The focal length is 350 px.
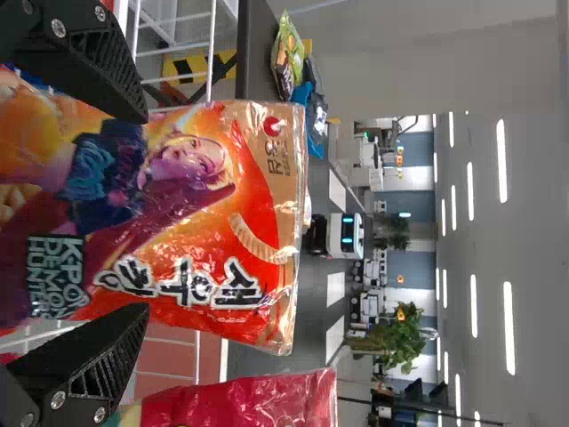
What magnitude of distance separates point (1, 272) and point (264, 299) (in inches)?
5.53

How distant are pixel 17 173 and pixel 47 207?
0.090ft

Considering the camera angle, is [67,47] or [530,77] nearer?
[67,47]

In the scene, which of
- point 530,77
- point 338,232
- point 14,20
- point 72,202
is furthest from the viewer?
point 338,232

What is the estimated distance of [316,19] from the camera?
5.229ft

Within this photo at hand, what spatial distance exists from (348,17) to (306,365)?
13.525 ft

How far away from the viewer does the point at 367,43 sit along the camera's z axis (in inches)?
59.38

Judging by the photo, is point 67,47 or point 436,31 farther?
point 436,31

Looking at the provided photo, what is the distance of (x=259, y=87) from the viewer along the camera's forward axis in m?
1.137

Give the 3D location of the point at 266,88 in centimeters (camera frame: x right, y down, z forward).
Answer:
(-7.5, -41.8, 118.6)

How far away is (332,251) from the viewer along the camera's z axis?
4577mm

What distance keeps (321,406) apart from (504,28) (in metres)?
1.629

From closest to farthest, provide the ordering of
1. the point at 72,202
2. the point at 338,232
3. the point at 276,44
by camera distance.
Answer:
the point at 72,202 → the point at 276,44 → the point at 338,232

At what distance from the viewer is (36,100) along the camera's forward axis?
20.3 cm

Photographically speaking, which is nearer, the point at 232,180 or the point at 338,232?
the point at 232,180

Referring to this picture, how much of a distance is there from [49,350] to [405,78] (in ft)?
6.164

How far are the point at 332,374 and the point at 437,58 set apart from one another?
166.6cm

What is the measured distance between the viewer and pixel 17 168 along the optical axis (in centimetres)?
19.0

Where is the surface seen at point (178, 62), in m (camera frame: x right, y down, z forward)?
(-0.562, -0.761, 1.778)

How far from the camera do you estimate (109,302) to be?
190mm

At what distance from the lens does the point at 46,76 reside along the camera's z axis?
120 mm

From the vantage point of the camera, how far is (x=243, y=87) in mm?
1064

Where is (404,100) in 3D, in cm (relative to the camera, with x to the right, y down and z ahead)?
(64.5, -61.4, 193.5)
